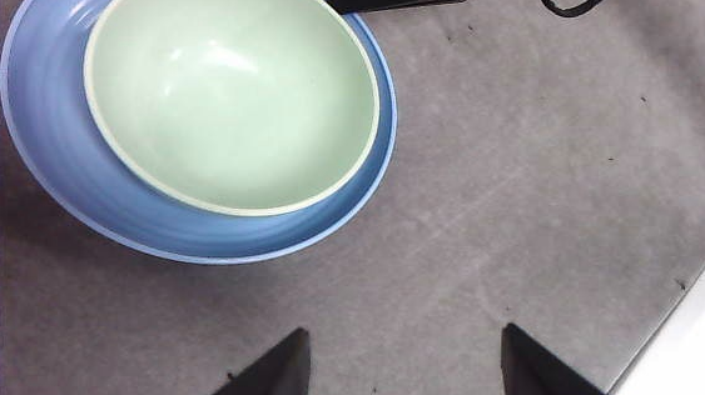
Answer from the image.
The straight-line distance between the gripper tips and the blue plate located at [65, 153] is 9 inches.
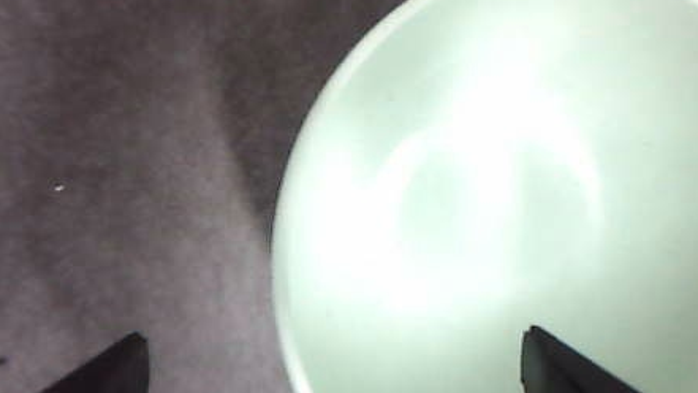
The straight-line distance between the gripper tips and the green bowl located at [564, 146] is 4 inches.
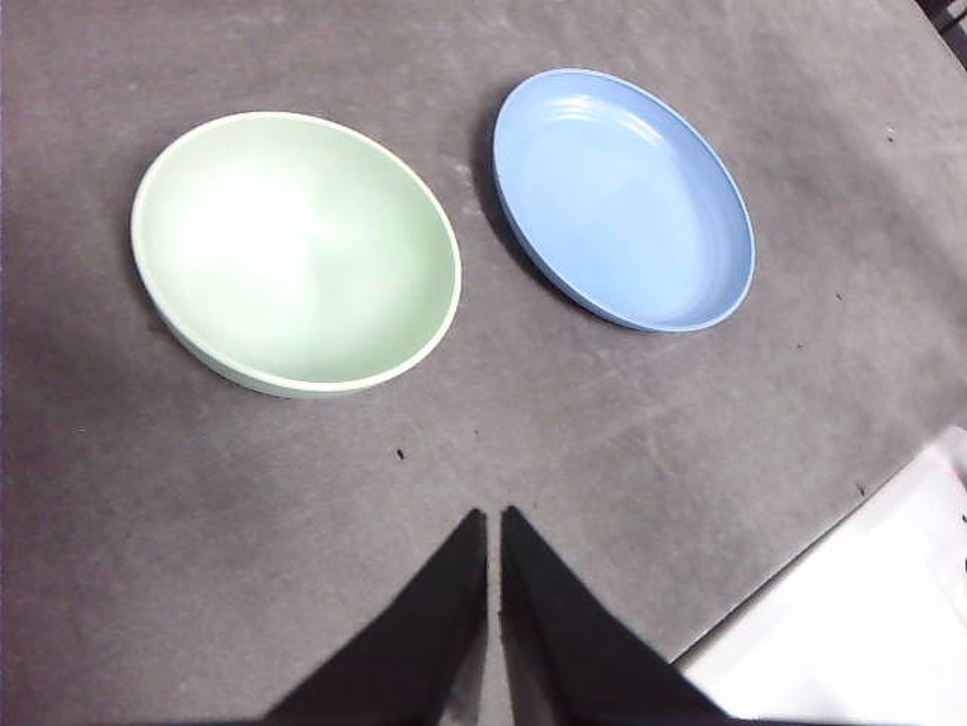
The straight-line distance between the gripper tips and the blue plate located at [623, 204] is 15 inches.
